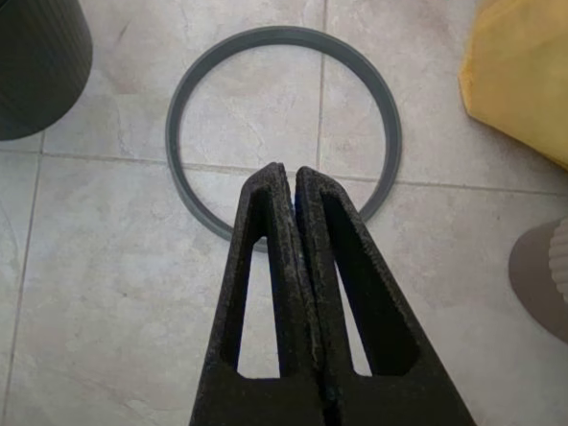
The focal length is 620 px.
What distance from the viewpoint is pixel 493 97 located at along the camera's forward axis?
2.122 feet

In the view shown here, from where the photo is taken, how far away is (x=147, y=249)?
65.0 centimetres

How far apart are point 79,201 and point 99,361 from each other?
0.171 m

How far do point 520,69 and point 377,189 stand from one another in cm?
18.4

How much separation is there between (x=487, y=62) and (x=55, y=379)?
1.824 feet

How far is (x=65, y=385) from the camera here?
0.620 metres

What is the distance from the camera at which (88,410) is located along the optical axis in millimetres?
618

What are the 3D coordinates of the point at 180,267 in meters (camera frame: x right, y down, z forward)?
(-0.111, 0.058, 0.649)

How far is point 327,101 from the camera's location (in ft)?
2.267

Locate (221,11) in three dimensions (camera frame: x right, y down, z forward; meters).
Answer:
(-0.073, -0.231, 0.698)

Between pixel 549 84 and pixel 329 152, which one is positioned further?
pixel 329 152

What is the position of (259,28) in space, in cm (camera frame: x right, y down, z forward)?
(-2.9, -20.7, 68.5)

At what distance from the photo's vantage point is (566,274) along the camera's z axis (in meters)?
0.566

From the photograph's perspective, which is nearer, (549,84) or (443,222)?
(549,84)

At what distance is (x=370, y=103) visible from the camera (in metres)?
0.693

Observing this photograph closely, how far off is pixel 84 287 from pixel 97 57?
26.0 centimetres

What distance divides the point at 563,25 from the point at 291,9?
0.951 ft

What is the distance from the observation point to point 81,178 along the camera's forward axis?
657 millimetres

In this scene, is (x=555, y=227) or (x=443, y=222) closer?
(x=555, y=227)

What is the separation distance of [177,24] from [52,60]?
18.2 centimetres

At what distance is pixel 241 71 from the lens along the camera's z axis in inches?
27.13
